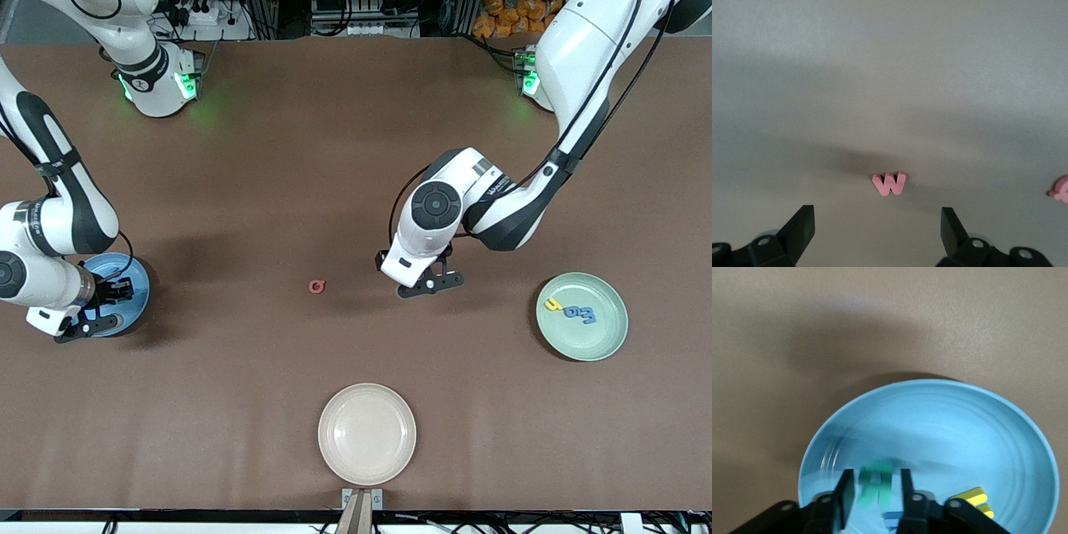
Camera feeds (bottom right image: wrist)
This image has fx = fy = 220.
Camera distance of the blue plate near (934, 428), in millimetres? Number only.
169
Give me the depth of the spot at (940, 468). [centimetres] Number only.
17.9
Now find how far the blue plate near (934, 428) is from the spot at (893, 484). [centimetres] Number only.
6.2
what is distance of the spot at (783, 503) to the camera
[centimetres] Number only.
10.8
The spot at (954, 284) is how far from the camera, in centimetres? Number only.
14.2
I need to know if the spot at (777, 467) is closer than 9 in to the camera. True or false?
true
